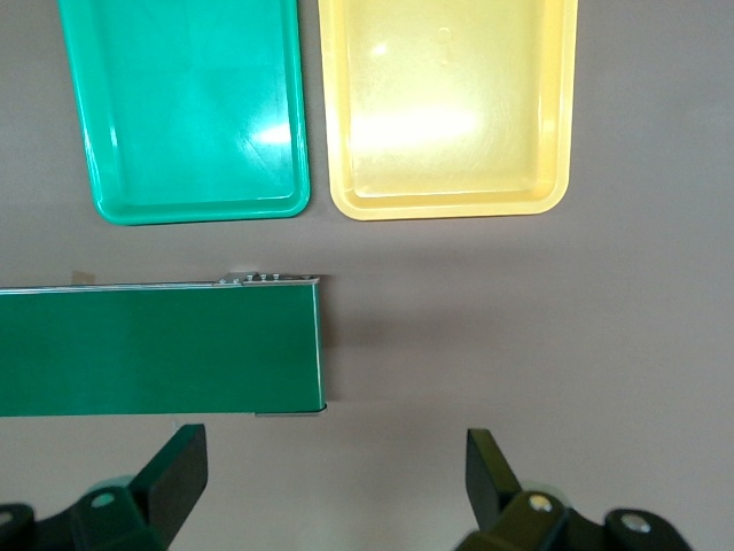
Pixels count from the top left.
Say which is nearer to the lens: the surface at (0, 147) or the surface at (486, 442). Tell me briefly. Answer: The surface at (486, 442), by the look of it.
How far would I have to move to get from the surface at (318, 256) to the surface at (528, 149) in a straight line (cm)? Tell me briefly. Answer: Looks like 27.5 centimetres.
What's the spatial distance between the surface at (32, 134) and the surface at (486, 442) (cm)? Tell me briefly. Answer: About 62.2 centimetres apart.
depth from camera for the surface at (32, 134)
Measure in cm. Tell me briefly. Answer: About 52.1 centimetres from the camera.
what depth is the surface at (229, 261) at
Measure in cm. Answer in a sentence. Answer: That's 54.6 centimetres.
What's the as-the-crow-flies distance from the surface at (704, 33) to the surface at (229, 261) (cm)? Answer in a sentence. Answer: The distance is about 59.2 centimetres.
